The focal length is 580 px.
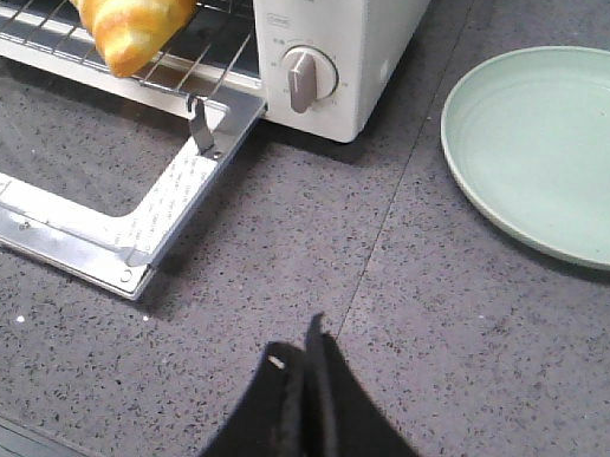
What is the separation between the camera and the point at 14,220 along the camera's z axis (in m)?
0.34

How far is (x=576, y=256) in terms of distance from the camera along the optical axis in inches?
13.05

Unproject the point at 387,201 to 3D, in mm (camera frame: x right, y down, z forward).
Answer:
(55, -18, 392)

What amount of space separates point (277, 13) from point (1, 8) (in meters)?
0.26

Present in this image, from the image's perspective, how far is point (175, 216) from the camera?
0.33 meters

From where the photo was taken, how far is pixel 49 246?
0.33 meters

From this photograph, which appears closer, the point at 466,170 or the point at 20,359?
the point at 20,359

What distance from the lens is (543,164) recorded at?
0.40 m

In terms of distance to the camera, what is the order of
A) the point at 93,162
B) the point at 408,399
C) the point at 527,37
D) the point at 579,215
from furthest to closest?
the point at 527,37
the point at 93,162
the point at 579,215
the point at 408,399

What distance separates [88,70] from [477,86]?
279 mm

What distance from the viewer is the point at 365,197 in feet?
1.29

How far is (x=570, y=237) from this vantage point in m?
0.37

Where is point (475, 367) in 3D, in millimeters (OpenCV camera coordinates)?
(93, 76, 323)

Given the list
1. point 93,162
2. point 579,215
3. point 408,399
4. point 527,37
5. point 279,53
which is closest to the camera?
point 408,399

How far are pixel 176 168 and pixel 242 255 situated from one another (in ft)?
0.22

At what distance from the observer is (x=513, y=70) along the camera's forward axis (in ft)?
1.44

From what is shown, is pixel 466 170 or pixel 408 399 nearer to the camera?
pixel 408 399

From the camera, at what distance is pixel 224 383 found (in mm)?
316

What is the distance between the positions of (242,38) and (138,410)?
10.81 inches

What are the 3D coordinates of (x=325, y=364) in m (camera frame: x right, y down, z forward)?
(0.004, 0.023, 0.100)

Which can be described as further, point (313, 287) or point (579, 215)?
point (579, 215)

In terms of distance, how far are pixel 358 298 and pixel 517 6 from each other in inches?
13.20

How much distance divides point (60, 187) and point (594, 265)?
0.34 metres
